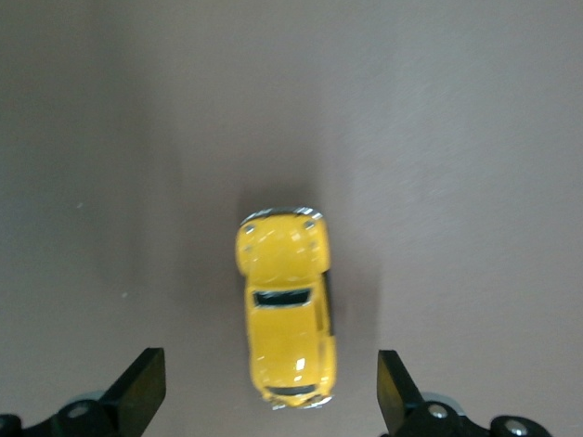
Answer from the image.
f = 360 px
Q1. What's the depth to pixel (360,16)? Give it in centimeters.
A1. Approx. 18.6 cm.

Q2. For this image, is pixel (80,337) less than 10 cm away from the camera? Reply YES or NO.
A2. NO.

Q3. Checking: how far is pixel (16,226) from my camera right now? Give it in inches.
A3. Approx. 8.6 in.

